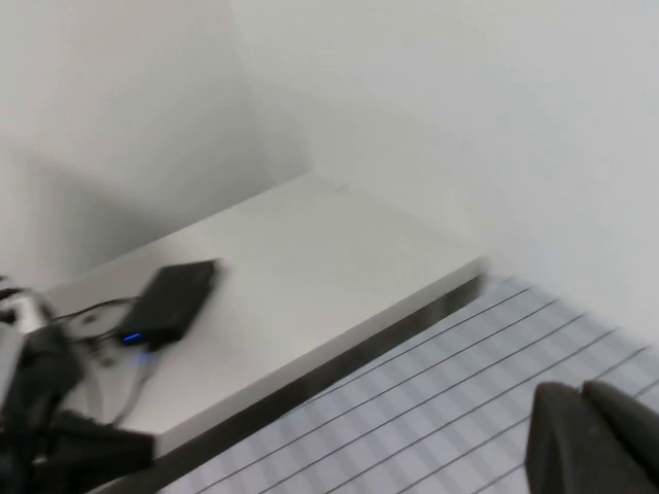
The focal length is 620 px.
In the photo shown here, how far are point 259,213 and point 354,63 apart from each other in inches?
16.61

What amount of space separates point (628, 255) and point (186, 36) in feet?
3.61

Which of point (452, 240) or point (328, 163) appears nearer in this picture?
point (452, 240)

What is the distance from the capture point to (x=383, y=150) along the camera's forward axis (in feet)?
3.95

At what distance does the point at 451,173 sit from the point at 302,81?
1.653ft

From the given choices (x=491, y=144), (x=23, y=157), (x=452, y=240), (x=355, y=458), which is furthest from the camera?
(x=23, y=157)

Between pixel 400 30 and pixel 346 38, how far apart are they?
17.5 centimetres

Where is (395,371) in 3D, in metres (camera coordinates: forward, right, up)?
(0.869, 0.104, -0.163)

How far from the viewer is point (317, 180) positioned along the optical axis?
4.910 ft

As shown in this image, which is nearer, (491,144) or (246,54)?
(491,144)

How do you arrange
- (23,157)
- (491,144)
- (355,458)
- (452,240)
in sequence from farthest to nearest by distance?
(23,157) → (452,240) → (491,144) → (355,458)

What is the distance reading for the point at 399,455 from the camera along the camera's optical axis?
742 millimetres

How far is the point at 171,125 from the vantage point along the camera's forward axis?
152.1cm

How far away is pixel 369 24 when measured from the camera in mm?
1066

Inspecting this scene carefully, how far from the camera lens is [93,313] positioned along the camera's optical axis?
3.913 feet

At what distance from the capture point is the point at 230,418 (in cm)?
89.2

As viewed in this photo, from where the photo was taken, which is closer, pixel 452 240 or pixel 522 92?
pixel 522 92

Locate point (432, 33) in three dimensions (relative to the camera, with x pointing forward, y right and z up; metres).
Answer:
(0.925, 0.165, 0.328)

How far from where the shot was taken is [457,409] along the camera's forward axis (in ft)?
2.56

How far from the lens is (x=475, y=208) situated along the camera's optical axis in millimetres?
1017

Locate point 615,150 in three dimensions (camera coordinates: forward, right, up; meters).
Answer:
(0.719, 0.337, 0.119)

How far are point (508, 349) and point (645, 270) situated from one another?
0.20m

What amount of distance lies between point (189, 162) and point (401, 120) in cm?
67.2
